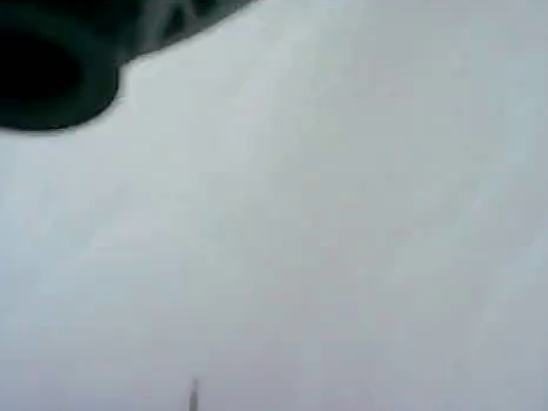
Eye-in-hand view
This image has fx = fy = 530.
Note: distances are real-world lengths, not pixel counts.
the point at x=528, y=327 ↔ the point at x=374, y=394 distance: 0.084 meters
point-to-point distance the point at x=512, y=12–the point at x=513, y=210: 0.095 meters
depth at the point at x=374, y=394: 0.262 meters
